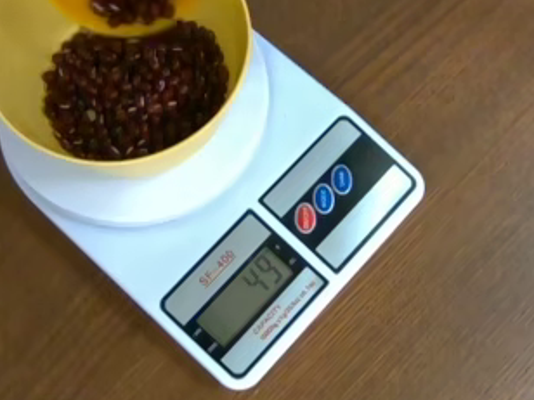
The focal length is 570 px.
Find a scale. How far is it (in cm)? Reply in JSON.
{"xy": [231, 239], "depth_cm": 28.8}
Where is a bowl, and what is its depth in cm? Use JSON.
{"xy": [26, 26], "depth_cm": 26.7}
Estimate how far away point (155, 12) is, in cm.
28.1
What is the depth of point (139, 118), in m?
0.272
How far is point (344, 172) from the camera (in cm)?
30.0
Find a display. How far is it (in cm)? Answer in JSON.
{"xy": [262, 277], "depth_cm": 28.7}
